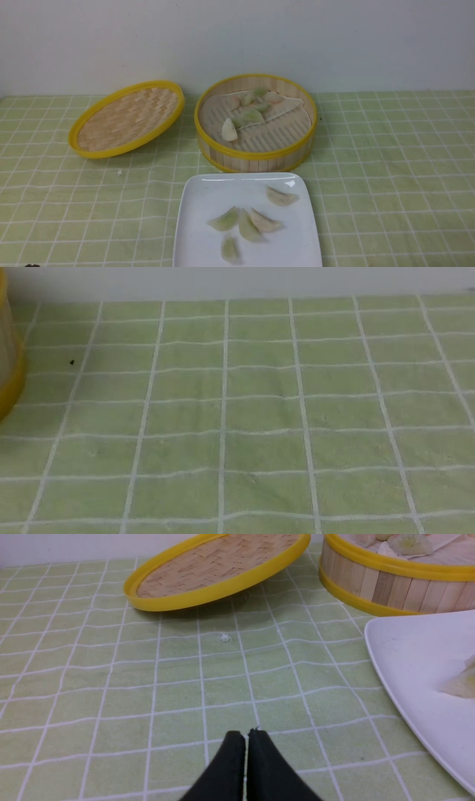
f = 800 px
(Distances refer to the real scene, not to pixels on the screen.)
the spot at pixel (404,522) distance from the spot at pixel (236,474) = 90 mm
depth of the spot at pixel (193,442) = 444 mm
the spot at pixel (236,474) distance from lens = 415 mm
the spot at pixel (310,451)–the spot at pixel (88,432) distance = 128 mm
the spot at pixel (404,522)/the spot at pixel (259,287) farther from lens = the spot at pixel (259,287)
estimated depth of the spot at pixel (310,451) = 431 mm
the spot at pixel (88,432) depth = 456 mm
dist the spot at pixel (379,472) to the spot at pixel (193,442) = 103 mm
